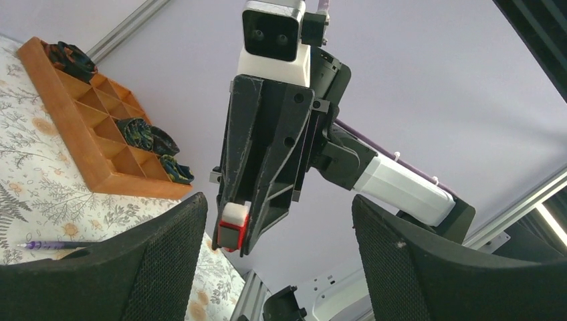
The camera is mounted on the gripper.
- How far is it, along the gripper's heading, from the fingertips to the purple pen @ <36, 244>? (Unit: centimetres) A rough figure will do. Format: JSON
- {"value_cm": 5}
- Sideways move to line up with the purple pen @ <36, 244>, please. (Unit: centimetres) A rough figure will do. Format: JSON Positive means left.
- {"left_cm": 28}
